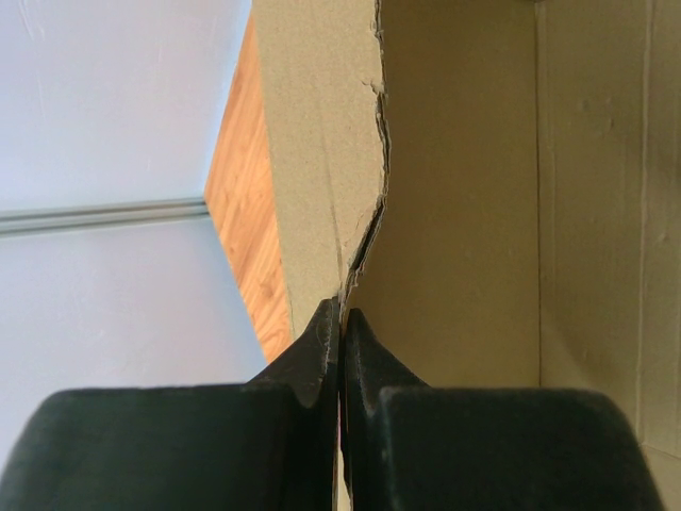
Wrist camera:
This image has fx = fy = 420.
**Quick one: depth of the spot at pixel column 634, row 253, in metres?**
About 0.217 m

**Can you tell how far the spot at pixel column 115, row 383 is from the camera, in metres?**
About 0.610 m

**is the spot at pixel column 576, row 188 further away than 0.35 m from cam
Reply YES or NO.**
NO

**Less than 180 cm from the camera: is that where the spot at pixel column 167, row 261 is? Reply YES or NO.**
YES

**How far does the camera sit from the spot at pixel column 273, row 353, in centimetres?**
About 64.2 cm

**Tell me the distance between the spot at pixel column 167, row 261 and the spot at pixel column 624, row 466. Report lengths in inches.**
About 31.6 in

